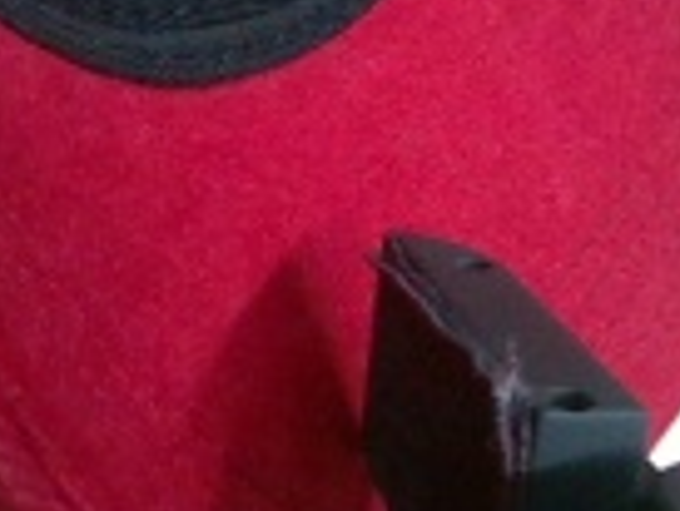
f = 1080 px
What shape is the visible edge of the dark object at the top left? Curved, like part of a circle
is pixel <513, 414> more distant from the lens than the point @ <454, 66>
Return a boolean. false
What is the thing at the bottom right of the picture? A dark, blocky object with holes, perhaps a gripper finger
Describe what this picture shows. A blurry close-up of a red, fabric-like surface with a dark, blocky piece at the lower right and part of a dark, rounded object at the top left.
